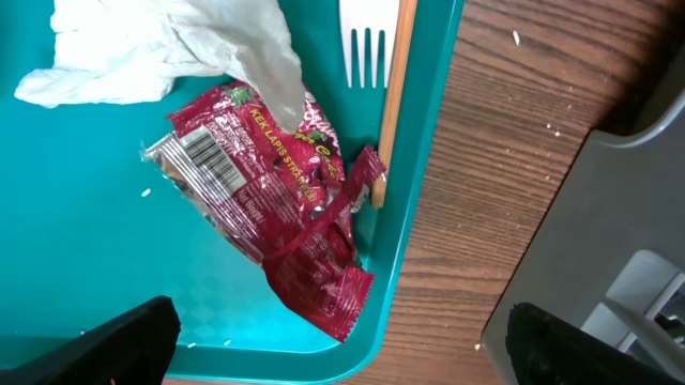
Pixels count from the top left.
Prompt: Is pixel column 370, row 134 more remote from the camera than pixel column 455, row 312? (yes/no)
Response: No.

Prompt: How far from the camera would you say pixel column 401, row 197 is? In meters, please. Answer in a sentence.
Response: From the lens, pixel column 401, row 197 is about 0.18 metres away.

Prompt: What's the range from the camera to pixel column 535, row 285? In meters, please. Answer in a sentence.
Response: The camera sees pixel column 535, row 285 at a depth of 0.20 metres.

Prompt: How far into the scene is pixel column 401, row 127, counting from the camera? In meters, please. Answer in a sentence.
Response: From the lens, pixel column 401, row 127 is about 0.17 metres away.

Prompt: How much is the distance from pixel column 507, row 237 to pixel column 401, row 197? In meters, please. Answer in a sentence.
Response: From pixel column 507, row 237 to pixel column 401, row 197 it is 0.08 metres.

